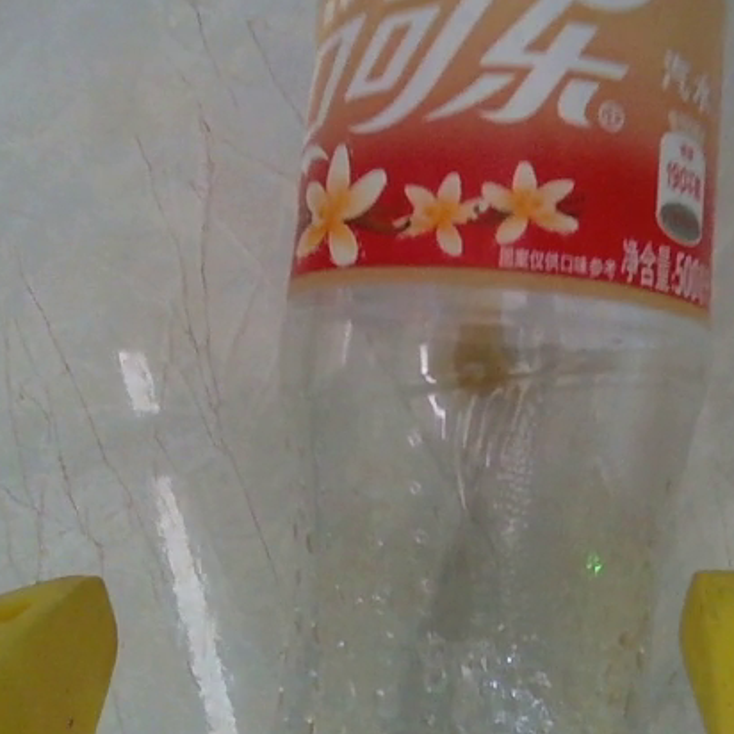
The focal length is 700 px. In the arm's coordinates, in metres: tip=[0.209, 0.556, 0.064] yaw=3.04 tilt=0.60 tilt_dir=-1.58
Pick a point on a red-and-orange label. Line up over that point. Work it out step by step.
Red-and-orange label: pixel (513, 130)
Spot straight below the gripper: (410, 558)
Offset right in the picture ≈ 0.015 m
Offset up in the picture ≈ 0.057 m
Picture right, in the arm's axes = (cos(yaw), sin(yaw)) = (cos(3.04), sin(3.04)) = (-0.995, 0.101)
Picture up, in the arm's axes = (-sin(yaw), cos(yaw)) = (-0.101, -0.995)
Move = offset right × picture right + offset up × picture up = 0.015 × (-0.995, 0.101) + 0.057 × (-0.101, -0.995) = (-0.021, -0.055) m
Target = tip + move = (0.209, 0.556) + (-0.021, -0.055) = (0.188, 0.501) m
Length of the move = √((-0.021)² + (-0.055)²) = 0.059 m
Lined up before moving (within 0.02 m)? 0.059 ≥ 0.02, so no
